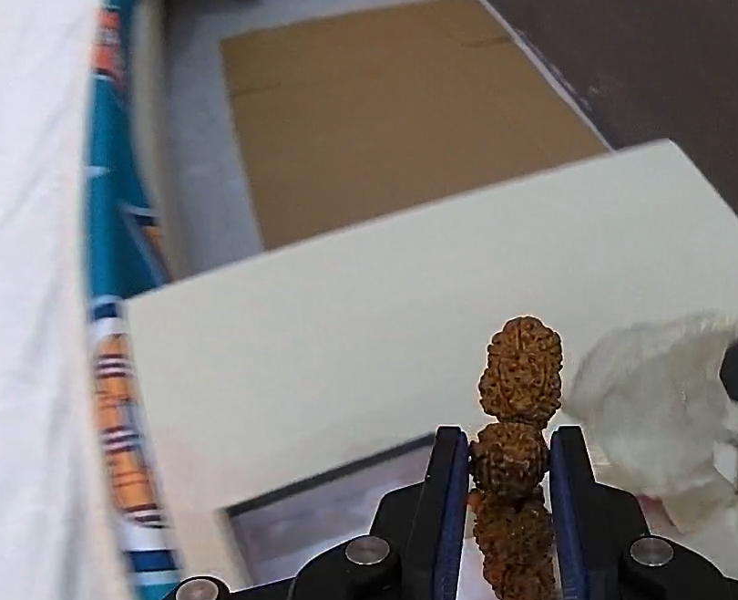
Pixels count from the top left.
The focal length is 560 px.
1. Kindly provide the distance between pixel x=350, y=31 and pixel x=41, y=116. In cm, please.
About 96.0 centimetres.
2. Estimate depth: pixel x=687, y=58. In cm, please.
It's roughly 75.1 centimetres from the lens.
3. Is pixel x=50, y=501 more remote from the camera than pixel x=41, y=116? Reply YES or NO.
NO
4. What distance separates pixel x=687, y=58 from pixel x=388, y=469? In cm, please.
Just about 85.5 centimetres.
5. Checking: how far is pixel x=256, y=232 from my camera right now? In cm, please.
Looks like 94.0 centimetres.
